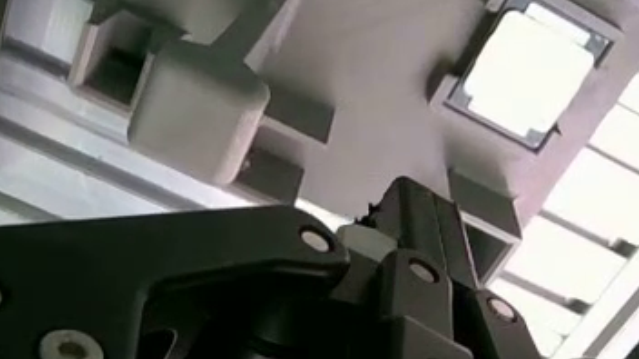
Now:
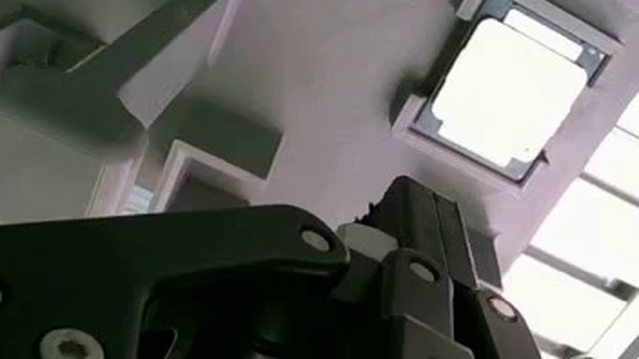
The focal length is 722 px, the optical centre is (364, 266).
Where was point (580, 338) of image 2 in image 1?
[586, 292]
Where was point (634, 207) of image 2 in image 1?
[633, 174]
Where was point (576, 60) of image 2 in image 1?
[585, 45]
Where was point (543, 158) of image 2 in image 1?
[556, 129]
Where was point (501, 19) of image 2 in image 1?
[523, 10]
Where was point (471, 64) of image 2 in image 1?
[496, 49]
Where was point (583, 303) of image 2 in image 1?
[589, 260]
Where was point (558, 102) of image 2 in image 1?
[569, 81]
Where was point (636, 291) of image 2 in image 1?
[635, 249]
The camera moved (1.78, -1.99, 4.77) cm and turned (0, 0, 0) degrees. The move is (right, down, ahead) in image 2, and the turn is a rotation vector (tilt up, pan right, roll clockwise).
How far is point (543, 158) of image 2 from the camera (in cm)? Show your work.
Same point in image 1: (556, 129)
Lens distortion: small
With the camera's turn undone = (556, 129) rotated by (0, 0, 0) degrees = (556, 129)
Disparity in y = 129 − 158 = -29 px
Pixels from centre = 129 − 266 = -137 px
Depth = (focal length × move down − pixels from centre × move ahead) ÷ disparity = (722 × (-1.99) − (-137) × 4.77) ÷ (-29) = (-1436.78 − (-653.49)) ÷ (-29) = -783.29 ÷ (-29) = 27.0 cm
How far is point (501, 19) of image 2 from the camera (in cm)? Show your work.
Same point in image 1: (523, 10)
Lens distortion: small
With the camera's turn undone = (523, 10) rotated by (0, 0, 0) degrees = (523, 10)
Disparity in x = 523 − 501 = 22 px
Pixels from centre = 523 − 364 = 159 px
Depth = (focal length × move right − pixels from centre × move ahead) ÷ disparity = (722 × 1.78 − 159 × 4.77) ÷ 22 = (1285.16 − 758.43) ÷ 22 = 526.73 ÷ 22 = 23.9 cm
